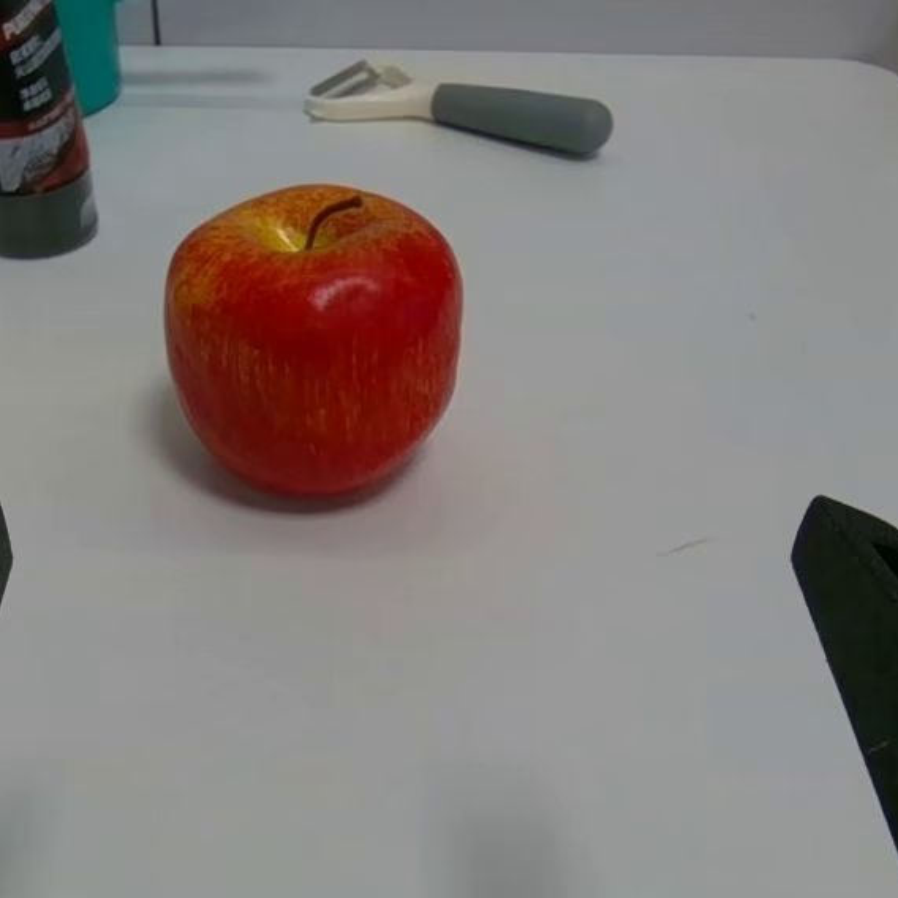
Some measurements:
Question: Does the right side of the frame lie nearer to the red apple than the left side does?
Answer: no

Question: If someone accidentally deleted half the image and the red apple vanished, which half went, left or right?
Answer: left

